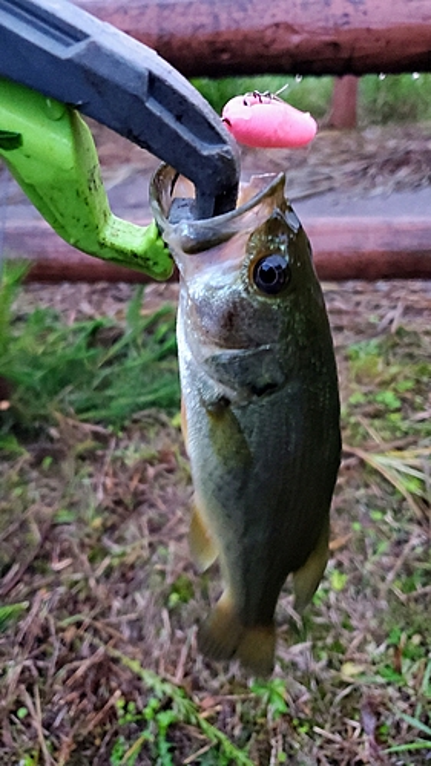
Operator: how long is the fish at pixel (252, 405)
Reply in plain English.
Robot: Somewhere around 25.9 centimeters.
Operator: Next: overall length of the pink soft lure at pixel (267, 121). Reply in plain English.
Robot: That's around 4.6 centimeters.
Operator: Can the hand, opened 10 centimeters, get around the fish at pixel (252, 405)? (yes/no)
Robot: Yes.
